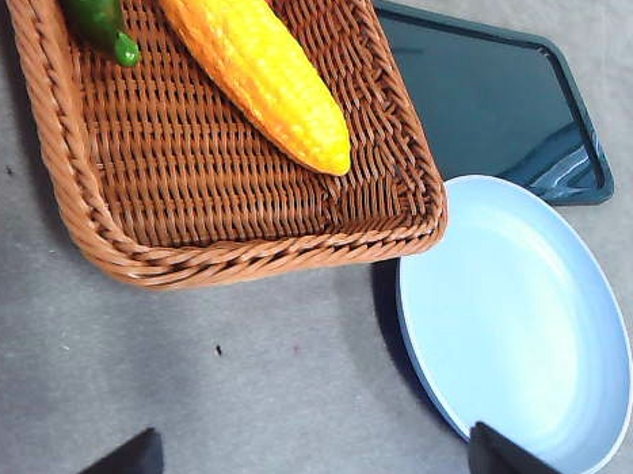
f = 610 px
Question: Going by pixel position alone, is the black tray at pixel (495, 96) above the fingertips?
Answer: yep

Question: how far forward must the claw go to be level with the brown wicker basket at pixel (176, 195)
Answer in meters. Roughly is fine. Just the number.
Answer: 0.20

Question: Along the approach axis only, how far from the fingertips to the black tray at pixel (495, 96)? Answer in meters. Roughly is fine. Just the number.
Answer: 0.42

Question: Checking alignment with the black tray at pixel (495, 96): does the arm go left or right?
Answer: right

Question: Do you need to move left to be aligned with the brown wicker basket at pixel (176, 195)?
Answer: yep

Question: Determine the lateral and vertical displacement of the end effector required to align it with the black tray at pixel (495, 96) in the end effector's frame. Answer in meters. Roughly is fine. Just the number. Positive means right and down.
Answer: [0.14, -0.05]

